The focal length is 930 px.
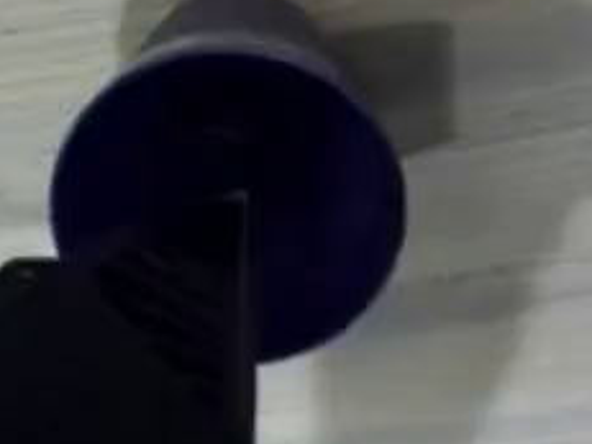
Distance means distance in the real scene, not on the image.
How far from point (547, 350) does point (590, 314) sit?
0.020 m

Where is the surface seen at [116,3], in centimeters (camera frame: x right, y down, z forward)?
(-5.5, -6.6, 27.8)

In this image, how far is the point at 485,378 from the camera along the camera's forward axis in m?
0.345

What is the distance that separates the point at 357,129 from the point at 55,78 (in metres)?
0.133

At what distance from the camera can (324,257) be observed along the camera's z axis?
0.667ft

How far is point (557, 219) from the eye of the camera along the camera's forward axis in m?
0.316

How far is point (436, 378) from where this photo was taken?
344 millimetres

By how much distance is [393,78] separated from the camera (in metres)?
0.293

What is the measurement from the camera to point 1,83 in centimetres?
28.8

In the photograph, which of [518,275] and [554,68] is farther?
[518,275]

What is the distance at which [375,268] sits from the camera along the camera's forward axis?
0.198 metres

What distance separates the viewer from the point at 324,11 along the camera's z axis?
0.925 ft

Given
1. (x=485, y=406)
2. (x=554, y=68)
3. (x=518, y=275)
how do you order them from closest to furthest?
(x=554, y=68)
(x=518, y=275)
(x=485, y=406)

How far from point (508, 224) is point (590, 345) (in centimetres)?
5.9

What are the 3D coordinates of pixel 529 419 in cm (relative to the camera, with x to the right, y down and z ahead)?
(8.6, 7.2, 35.4)

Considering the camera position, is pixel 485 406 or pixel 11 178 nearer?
pixel 11 178

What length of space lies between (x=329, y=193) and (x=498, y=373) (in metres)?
0.167

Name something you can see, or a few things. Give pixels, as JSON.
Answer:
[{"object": "navy cup", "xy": [226, 180]}]
